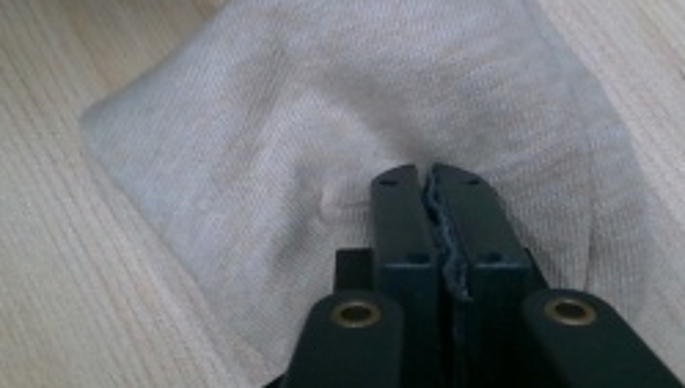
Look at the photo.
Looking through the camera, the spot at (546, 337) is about 5.7 cm away.
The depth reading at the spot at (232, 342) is 11.9 cm.
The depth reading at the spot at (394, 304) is 6.1 cm.
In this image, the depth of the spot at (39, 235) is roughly 12.9 cm.
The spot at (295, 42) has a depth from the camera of 9.7 cm.
